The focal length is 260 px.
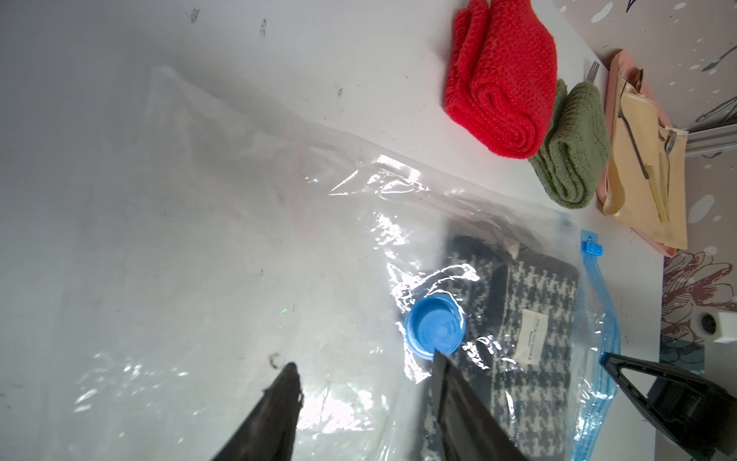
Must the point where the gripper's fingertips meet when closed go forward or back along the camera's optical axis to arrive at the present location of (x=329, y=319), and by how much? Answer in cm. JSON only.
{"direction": "forward", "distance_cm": 10.0}

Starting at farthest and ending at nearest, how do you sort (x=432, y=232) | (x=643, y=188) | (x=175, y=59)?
1. (x=643, y=188)
2. (x=432, y=232)
3. (x=175, y=59)

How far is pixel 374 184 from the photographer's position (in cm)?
21.6

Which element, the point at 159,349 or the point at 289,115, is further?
the point at 289,115

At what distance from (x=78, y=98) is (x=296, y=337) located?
0.175m

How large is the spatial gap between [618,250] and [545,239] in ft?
0.799

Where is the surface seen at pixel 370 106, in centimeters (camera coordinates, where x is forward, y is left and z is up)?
(21.6, -0.3, 9.3)

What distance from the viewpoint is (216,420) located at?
0.160 meters

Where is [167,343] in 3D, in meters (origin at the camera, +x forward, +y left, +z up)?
(0.149, 0.115, -0.064)

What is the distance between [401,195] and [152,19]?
195mm

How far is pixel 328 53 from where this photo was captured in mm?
200

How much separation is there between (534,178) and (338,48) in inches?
11.05

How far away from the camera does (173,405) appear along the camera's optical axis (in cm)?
15.0

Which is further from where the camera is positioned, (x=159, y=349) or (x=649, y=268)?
(x=649, y=268)

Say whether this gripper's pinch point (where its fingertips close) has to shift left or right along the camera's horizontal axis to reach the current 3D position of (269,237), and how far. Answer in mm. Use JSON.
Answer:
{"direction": "left", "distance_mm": 67}

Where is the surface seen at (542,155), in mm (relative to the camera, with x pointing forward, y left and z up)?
(308, -209, 78)

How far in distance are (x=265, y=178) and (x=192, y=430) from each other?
15.0cm

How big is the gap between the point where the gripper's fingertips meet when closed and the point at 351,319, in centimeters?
11.2

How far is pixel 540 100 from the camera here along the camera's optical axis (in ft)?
0.819

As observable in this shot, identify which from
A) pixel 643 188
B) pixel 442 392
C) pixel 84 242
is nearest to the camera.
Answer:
pixel 442 392

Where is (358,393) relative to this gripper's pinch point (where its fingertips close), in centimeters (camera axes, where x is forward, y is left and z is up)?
(11.1, 0.7, -7.5)

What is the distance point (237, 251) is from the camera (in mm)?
167

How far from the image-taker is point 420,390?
0.236m

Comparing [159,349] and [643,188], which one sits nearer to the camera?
[159,349]

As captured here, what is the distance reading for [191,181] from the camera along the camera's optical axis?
0.511 ft

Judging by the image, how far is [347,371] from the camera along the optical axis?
0.202 m

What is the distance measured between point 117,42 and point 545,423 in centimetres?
43.2
